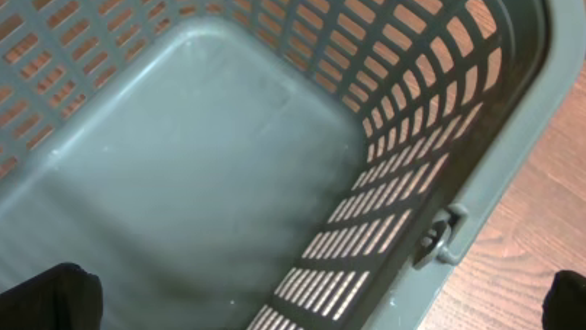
Prompt: From the wrist camera view, how far is the grey basket at (215,67) from the fingertips? I need it in centimeters. Reply in plain English.
Response: 39.1 centimeters in a straight line.

